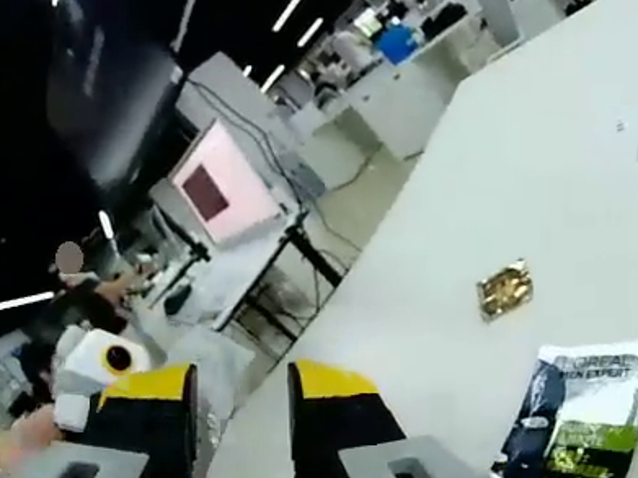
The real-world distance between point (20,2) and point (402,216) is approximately 245.0 cm.
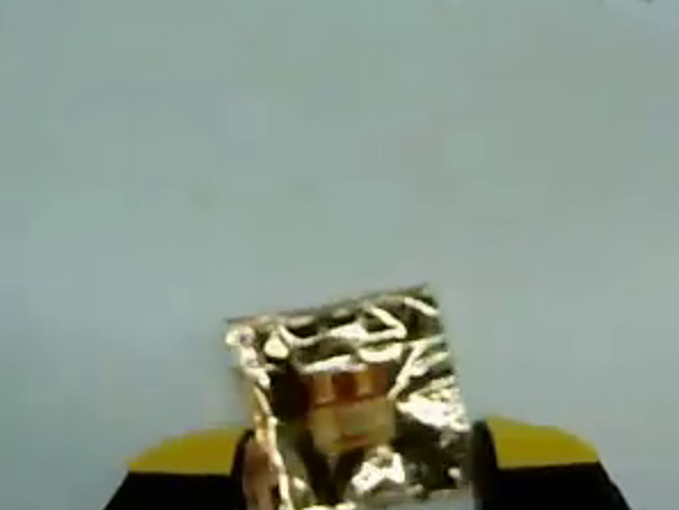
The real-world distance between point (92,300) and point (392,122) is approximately 12.7 cm.
